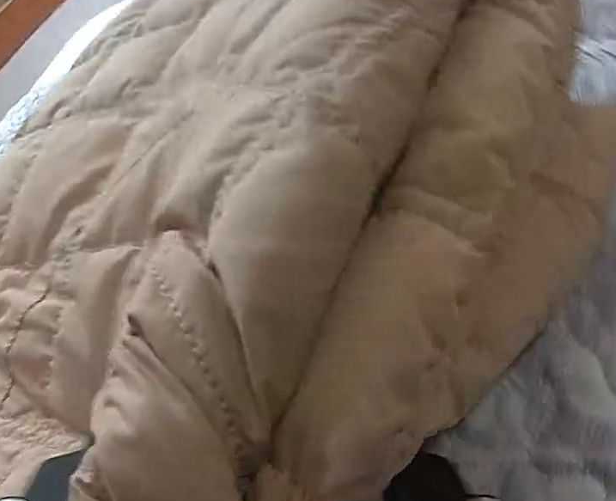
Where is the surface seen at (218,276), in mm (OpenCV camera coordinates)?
(-14, 4, 83)

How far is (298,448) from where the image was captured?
0.080 m

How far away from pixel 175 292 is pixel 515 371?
9.6 cm

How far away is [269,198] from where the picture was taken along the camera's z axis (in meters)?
0.084

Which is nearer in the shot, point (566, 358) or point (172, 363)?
point (172, 363)

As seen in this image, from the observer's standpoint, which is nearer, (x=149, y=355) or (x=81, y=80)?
(x=149, y=355)

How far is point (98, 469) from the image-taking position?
71 mm

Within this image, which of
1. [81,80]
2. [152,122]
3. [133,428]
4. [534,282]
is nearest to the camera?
[133,428]

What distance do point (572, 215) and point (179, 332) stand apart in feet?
0.311

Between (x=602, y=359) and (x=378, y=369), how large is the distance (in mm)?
78

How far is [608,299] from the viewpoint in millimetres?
131

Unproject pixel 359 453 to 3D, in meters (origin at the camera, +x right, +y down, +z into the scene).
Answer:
(0.009, 0.031, 0.078)

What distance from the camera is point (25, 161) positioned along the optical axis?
0.173 m

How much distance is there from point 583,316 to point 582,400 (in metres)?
0.024

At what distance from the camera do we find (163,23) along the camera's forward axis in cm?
19.3

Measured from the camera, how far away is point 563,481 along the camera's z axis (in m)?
0.109

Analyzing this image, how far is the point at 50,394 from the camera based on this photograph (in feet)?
0.377

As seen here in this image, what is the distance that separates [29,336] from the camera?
0.126 m

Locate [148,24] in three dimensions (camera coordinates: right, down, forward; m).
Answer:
(-0.064, -0.096, 0.201)

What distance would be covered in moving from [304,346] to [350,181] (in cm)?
2.8

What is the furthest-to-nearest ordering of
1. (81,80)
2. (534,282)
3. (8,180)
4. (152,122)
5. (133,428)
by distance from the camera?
(81,80)
(8,180)
(152,122)
(534,282)
(133,428)

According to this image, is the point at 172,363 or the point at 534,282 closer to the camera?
the point at 172,363
